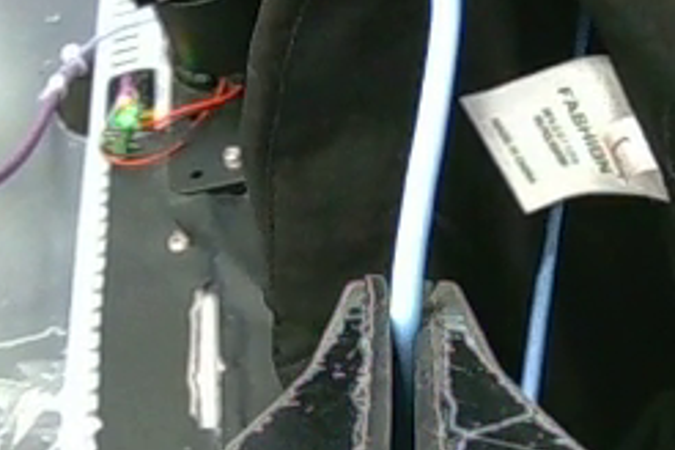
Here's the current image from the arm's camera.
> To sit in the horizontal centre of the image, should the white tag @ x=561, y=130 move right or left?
Left
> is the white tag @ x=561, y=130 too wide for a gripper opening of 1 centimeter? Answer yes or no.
Yes
